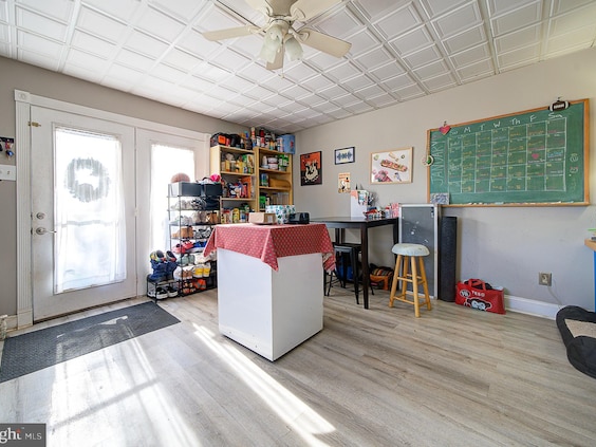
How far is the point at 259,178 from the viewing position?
4.31 meters

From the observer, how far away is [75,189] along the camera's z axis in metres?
2.88

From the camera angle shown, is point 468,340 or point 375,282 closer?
point 468,340

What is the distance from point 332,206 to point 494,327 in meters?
2.65

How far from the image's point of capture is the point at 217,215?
3715 millimetres

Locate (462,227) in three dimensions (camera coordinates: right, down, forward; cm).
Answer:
(202, 5, 288)

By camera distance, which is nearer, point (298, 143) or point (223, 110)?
point (223, 110)

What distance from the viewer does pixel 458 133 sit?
112 inches

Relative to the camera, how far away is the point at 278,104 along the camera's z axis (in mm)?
3414

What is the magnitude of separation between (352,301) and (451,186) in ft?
6.15

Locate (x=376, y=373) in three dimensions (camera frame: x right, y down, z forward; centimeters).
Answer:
(54, 102, 163)

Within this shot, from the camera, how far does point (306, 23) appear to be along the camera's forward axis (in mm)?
1923

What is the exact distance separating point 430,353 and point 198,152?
3.83 meters

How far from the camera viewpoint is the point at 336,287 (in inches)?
139

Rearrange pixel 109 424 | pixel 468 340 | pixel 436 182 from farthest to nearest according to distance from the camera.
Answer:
pixel 436 182 > pixel 468 340 > pixel 109 424

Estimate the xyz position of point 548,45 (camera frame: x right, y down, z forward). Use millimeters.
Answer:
(2248, -1587, 2056)

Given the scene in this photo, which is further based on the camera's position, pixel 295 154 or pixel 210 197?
pixel 295 154

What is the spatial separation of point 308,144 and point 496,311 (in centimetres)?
363

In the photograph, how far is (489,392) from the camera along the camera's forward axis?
4.61 ft

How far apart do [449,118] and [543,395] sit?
2.80m

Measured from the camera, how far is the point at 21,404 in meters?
1.50

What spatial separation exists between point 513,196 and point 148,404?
363cm

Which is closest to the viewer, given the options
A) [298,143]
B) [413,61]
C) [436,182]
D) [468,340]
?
[468,340]
